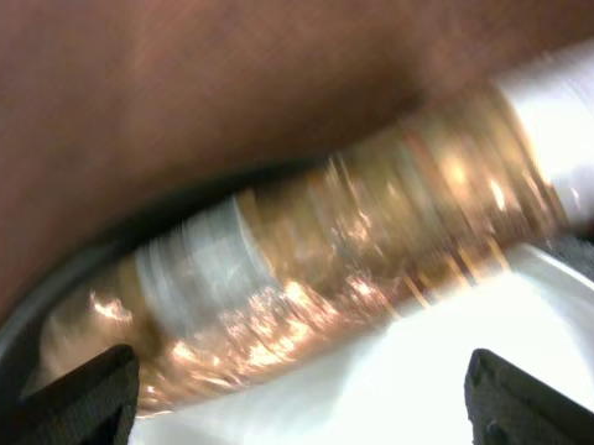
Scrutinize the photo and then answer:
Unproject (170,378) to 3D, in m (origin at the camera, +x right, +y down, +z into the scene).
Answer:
(-0.038, 0.047, 0.119)

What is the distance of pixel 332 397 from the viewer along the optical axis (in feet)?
0.451

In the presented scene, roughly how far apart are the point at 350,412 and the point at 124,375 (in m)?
0.081

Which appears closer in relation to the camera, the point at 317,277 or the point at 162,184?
the point at 317,277

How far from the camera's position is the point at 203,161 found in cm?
14.2

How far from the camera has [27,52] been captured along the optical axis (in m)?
0.153

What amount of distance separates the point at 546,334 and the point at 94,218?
0.534 ft

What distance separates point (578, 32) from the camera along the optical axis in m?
0.111

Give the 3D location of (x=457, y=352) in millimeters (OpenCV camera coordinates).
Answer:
(51, 42, 128)

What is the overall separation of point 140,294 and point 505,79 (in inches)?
4.87

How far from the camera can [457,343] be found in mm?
127

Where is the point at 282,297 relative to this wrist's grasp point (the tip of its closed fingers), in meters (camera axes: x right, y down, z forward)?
(-0.004, -0.014, 0.017)

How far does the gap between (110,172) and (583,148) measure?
5.96 inches

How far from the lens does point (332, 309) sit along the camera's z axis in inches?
4.43

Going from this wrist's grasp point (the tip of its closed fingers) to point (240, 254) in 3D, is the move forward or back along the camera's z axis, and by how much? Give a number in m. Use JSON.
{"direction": "forward", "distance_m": 0.020}

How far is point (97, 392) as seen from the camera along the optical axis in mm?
76

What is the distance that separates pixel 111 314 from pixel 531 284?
128mm

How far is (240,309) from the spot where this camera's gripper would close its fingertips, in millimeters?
27

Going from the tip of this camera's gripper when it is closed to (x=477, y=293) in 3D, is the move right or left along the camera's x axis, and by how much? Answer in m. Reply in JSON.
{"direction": "right", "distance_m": 0.055}

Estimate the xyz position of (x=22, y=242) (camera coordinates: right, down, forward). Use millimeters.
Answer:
(-113, 8, 166)

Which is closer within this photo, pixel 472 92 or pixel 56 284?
pixel 472 92

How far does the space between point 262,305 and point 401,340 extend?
0.049 meters

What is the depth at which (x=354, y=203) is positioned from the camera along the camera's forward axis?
0.357ft

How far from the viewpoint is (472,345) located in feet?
0.416

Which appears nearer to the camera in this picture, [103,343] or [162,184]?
[103,343]
